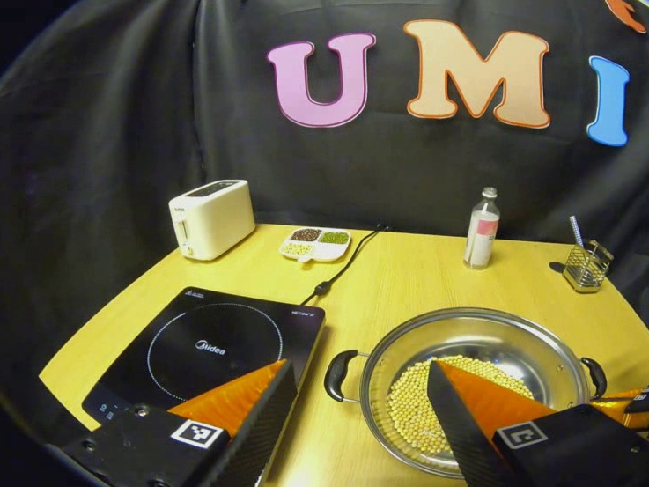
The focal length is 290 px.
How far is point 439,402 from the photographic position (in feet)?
0.39

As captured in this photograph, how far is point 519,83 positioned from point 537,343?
0.60m

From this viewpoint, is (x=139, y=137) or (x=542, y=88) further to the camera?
(x=139, y=137)

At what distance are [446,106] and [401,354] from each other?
56.9 cm

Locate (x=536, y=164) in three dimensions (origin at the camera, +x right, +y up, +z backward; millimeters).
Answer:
(490, 219, -500)

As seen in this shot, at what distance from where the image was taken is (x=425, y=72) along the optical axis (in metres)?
0.49

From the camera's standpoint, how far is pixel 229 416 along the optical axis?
9.1 cm

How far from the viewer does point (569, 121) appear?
409 mm

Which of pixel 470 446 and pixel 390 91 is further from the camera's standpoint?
pixel 390 91

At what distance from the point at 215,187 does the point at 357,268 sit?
448 mm

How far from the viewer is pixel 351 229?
2.565 feet

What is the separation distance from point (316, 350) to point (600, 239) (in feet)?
2.62

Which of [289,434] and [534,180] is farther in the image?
[534,180]

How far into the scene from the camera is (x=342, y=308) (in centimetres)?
45.5

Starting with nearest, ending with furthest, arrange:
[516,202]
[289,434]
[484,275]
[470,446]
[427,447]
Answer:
[470,446] < [427,447] < [289,434] < [484,275] < [516,202]

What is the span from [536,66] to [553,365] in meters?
0.67

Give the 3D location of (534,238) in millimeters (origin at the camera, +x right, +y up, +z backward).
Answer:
(546, 18, -592)

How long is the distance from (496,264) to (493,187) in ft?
0.72

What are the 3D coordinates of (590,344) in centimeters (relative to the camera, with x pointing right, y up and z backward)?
(41.1, -18.5, -26.5)

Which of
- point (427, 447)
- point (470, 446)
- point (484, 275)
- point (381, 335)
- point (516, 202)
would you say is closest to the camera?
point (470, 446)

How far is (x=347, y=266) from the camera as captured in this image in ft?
1.89

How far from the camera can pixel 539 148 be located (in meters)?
0.48

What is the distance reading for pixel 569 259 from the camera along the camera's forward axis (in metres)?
0.44
